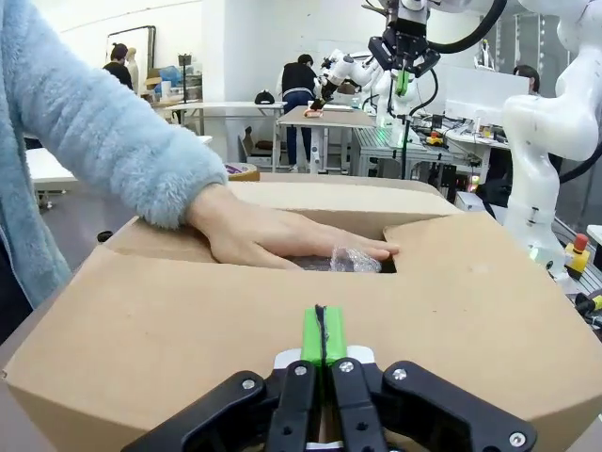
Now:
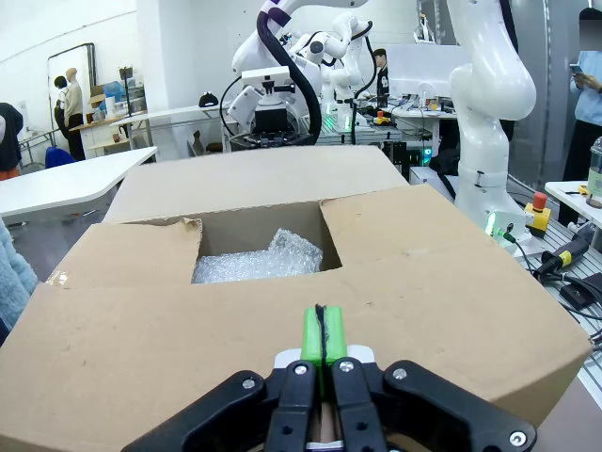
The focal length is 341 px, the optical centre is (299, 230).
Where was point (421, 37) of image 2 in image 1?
[481, 62]
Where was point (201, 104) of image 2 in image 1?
[257, 101]
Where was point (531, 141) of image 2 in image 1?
[577, 182]
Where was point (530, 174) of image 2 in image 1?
[571, 215]
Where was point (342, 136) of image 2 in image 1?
[394, 151]
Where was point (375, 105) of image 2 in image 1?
[429, 125]
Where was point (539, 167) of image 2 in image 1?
[581, 208]
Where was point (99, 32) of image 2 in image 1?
[162, 16]
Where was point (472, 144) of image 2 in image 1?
[525, 178]
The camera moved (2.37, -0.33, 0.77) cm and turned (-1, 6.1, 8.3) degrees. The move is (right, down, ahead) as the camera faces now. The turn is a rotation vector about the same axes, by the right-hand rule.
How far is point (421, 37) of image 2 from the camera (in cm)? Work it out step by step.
In image 1: (481, 62)
Lens distortion: too large to triangulate
Depth by eye ≈ 305.2 cm
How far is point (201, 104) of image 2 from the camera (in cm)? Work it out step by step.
In image 1: (257, 101)
Lens distortion: too large to triangulate
Depth by eye ≈ 286.5 cm
